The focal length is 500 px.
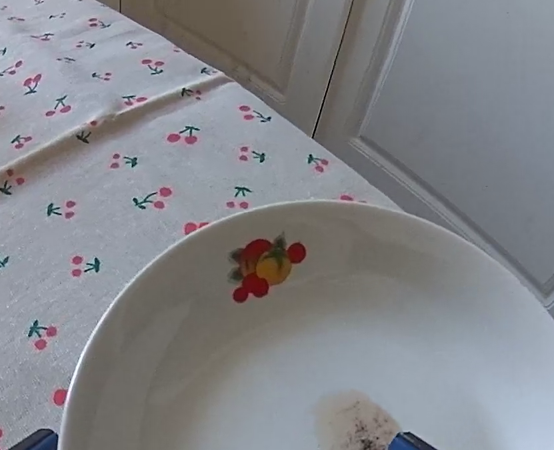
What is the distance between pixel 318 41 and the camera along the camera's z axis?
81.8 centimetres

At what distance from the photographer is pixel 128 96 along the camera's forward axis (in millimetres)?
263

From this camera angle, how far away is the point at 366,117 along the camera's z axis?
0.842m

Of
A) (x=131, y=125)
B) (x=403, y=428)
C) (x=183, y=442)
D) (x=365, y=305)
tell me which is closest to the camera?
(x=183, y=442)

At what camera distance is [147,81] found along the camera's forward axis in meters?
0.277

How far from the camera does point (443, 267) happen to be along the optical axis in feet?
0.612

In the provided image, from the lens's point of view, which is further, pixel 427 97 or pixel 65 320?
pixel 427 97

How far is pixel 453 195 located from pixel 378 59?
249mm

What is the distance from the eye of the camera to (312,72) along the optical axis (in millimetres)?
865

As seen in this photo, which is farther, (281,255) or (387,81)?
(387,81)

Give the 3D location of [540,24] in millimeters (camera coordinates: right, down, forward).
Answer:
(342, -275, 545)

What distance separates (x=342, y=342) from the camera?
17.8cm

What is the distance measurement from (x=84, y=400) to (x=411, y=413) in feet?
0.367

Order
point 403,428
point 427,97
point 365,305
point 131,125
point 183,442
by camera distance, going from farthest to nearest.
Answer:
point 427,97, point 131,125, point 365,305, point 403,428, point 183,442

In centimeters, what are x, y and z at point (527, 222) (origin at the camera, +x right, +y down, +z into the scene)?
(38.8, -1.9, 70.4)

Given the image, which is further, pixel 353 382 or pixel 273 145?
pixel 273 145

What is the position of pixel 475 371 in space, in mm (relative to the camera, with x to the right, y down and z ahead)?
(78, 54, 176)

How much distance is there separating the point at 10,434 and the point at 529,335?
7.58 inches

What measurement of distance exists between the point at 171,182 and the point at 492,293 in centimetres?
14.5

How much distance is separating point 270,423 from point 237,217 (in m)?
0.070

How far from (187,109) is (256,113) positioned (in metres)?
0.037

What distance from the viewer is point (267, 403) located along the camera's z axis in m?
0.157

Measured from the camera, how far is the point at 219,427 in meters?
0.147
